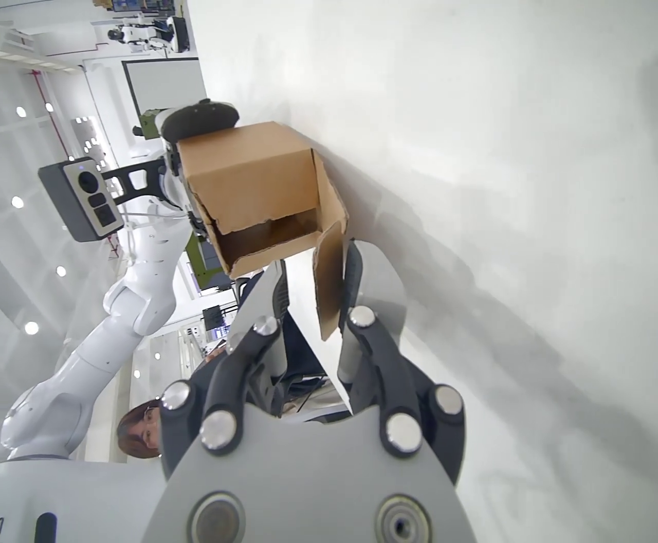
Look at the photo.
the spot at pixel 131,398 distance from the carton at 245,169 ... 6087 millimeters
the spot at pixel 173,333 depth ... 5636 millimeters
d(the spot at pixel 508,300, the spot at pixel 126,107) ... 7542 millimeters
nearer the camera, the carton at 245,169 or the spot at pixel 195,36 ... the carton at 245,169
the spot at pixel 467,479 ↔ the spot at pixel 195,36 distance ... 663 millimeters
